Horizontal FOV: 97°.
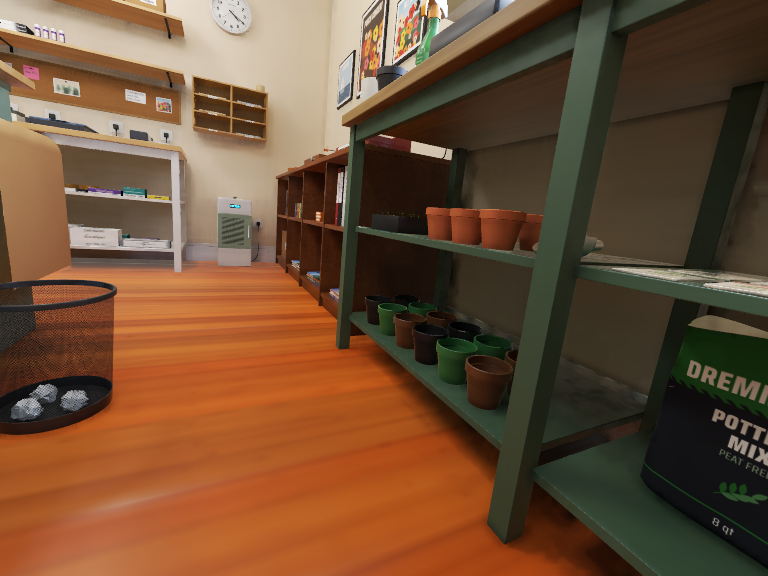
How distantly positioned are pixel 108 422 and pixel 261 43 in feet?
10.404

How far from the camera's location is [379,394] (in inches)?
40.34

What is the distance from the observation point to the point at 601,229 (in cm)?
93.8

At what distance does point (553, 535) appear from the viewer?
1.974ft

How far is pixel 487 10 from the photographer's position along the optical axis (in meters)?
0.593

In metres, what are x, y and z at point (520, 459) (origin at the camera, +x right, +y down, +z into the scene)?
(0.218, 0.274, 0.542)

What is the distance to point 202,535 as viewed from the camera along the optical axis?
1.776ft

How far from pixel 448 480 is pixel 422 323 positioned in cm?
42.4

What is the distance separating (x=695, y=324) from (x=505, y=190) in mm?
834

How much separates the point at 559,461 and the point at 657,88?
2.453 ft

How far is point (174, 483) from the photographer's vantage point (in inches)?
24.99

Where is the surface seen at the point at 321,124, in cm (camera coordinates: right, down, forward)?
(-59.0, -154.4, 320.9)

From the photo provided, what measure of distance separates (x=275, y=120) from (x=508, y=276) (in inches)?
106.79

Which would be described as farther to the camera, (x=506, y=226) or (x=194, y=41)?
(x=194, y=41)

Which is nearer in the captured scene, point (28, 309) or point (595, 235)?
point (28, 309)

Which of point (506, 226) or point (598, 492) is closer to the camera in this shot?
point (598, 492)

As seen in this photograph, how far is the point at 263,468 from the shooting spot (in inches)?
27.24

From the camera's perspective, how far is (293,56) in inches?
117.42

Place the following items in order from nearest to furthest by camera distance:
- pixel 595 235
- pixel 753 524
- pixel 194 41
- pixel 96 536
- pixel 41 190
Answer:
pixel 753 524
pixel 96 536
pixel 595 235
pixel 41 190
pixel 194 41

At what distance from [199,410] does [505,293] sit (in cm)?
103.5

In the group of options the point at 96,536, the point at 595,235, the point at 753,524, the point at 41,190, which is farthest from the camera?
the point at 41,190

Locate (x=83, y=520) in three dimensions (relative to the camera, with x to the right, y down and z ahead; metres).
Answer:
(-0.484, 0.374, 0.547)

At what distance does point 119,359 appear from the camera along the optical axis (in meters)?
1.087
